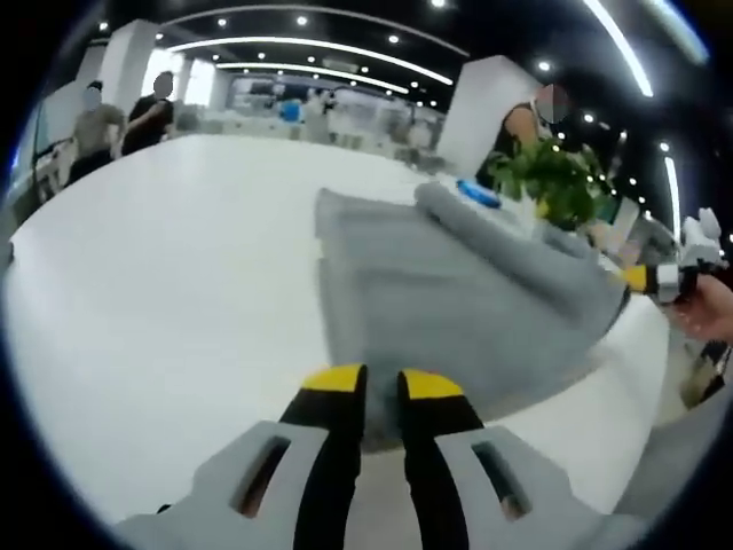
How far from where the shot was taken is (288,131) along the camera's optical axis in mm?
2071

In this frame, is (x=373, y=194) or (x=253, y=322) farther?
(x=373, y=194)

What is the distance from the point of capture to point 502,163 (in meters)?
0.58

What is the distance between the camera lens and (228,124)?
70.41 inches

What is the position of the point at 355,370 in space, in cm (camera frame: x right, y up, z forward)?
(-1.0, -4.6, 10.4)

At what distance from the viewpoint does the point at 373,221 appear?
0.998ft

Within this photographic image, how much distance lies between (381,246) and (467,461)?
219 millimetres

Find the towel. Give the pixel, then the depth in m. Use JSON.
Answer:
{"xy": [458, 292], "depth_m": 0.214}

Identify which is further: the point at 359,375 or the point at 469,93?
the point at 469,93

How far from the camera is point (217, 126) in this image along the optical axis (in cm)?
174.1

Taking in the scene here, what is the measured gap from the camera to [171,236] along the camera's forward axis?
0.17 metres

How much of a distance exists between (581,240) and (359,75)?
204.79 inches

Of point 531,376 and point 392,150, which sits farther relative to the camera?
point 392,150

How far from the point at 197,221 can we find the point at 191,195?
0.10 m

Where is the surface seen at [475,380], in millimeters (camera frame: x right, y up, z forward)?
(62, -71, 133)

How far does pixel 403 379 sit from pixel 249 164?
0.51m

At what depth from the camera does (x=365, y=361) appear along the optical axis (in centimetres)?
13.1

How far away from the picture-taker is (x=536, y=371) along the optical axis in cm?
14.8
